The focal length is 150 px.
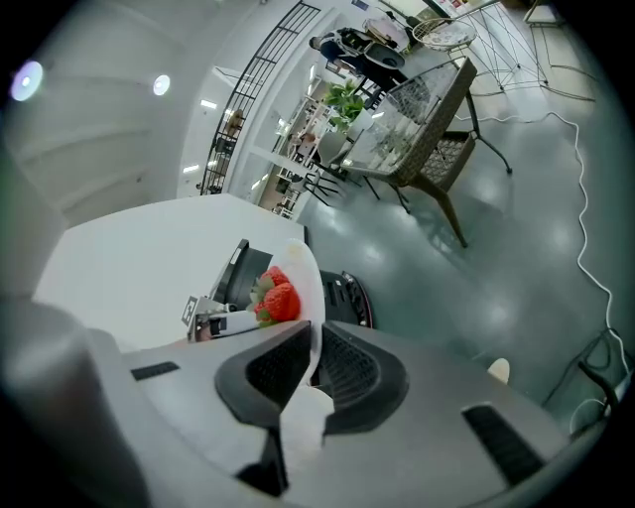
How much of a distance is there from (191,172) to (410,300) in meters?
6.30

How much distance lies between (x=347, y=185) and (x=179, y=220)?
102.50 inches

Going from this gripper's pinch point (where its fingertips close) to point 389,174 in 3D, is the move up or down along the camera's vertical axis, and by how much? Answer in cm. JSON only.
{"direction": "up", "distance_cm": 27.6}

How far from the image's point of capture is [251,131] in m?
3.45

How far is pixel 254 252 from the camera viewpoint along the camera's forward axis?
0.96 meters

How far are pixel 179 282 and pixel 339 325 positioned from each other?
1.73 m

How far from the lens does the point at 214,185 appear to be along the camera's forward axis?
4.29 m

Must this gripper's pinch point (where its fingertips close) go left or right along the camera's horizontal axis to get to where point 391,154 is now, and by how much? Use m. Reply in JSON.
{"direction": "right", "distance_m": 0.260}

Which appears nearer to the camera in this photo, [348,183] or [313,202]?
[348,183]

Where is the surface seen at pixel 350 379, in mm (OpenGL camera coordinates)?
(19, -75, -70)

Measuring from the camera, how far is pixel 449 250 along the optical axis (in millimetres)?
683

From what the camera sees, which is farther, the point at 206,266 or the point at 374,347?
the point at 206,266

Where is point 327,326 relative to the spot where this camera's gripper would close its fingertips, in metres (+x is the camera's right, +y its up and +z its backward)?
(0.014, 0.001, 0.011)

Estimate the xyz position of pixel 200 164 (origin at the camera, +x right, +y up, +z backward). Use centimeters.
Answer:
(-384.0, 284.3, -380.7)

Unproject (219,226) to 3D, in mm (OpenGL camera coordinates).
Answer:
(-1469, 357, -2013)

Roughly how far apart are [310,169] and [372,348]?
178.25 inches

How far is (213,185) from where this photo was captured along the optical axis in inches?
167.88

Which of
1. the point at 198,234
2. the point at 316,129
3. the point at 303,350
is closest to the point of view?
the point at 303,350

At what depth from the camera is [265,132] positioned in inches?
146.84

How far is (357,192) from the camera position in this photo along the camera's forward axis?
1.92m

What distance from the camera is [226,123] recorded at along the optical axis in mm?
3309

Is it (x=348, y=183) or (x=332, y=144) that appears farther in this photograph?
(x=348, y=183)

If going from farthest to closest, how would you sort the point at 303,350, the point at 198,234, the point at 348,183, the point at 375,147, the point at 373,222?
the point at 348,183 > the point at 198,234 > the point at 373,222 > the point at 375,147 > the point at 303,350

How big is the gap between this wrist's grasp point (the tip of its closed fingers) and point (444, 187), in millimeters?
773

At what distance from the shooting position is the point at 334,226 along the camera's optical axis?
2213 mm

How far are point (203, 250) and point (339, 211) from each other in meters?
1.93

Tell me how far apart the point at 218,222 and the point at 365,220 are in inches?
83.03
